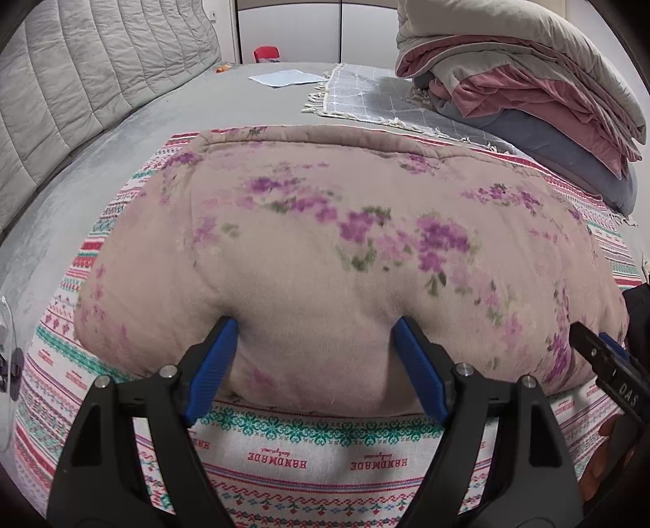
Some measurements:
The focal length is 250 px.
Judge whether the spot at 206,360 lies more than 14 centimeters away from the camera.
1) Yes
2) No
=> 2) No
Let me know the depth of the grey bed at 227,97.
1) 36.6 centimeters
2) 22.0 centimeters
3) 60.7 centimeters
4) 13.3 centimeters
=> 3) 60.7 centimeters
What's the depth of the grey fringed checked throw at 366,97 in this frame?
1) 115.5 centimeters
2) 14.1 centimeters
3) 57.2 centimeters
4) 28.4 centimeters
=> 3) 57.2 centimeters
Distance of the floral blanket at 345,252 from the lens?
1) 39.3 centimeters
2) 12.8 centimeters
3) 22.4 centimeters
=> 2) 12.8 centimeters
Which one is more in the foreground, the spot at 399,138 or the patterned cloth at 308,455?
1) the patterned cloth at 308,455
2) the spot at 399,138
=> 1) the patterned cloth at 308,455
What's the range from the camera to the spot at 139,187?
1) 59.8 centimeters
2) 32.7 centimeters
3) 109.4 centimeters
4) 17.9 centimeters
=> 2) 32.7 centimeters
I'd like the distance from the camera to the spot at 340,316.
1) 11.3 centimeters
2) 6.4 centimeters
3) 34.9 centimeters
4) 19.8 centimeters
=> 1) 11.3 centimeters
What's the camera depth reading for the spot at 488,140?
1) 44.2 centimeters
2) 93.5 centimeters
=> 1) 44.2 centimeters
